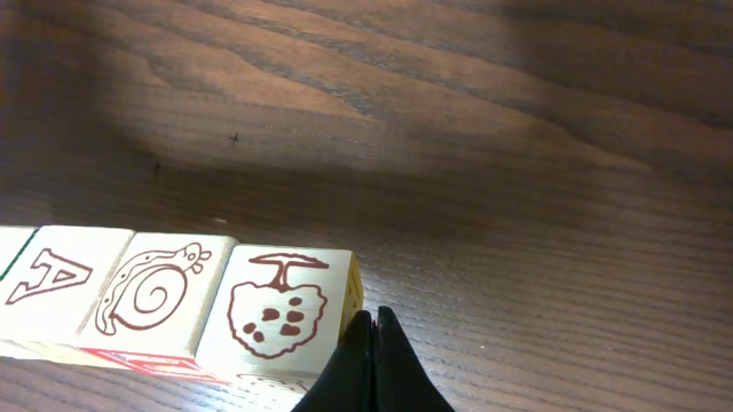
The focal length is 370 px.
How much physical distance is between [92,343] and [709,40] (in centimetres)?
22.0

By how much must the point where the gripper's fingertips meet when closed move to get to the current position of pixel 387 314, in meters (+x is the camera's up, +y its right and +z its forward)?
(0.009, 0.006, -0.006)

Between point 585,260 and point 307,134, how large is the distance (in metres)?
0.118

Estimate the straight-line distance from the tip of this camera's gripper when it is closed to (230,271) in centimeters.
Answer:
3.8

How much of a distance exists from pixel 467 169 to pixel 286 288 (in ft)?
0.283

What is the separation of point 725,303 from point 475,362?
0.090 meters

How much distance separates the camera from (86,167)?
165 millimetres

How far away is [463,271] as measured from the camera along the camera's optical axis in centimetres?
14.3

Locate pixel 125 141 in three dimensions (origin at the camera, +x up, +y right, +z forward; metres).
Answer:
(0.028, -0.105, 0.163)

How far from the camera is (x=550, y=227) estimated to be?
0.139m

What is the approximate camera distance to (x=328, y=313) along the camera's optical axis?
3.45 inches

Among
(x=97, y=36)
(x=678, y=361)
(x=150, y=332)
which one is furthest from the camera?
(x=97, y=36)

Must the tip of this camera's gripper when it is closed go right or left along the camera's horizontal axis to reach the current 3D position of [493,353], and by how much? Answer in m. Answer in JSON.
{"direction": "right", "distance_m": 0.049}

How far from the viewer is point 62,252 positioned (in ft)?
0.347

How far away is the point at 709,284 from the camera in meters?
0.132

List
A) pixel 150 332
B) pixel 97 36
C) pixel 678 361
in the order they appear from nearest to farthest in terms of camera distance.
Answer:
pixel 150 332, pixel 678 361, pixel 97 36

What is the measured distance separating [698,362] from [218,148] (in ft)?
0.654

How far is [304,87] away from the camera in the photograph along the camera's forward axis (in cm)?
15.4

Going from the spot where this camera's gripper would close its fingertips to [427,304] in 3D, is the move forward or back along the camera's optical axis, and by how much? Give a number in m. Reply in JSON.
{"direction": "forward", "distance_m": 0.049}

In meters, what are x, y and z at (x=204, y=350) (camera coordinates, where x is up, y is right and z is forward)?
(-0.035, -0.038, 0.087)

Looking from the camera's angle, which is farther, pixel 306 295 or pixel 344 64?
pixel 344 64

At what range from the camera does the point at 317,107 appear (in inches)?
6.02

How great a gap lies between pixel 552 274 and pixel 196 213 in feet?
0.475

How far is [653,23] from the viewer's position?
0.452ft

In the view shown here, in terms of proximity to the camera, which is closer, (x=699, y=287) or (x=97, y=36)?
(x=699, y=287)

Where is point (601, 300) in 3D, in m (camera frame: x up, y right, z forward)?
(-0.035, 0.088, 0.136)
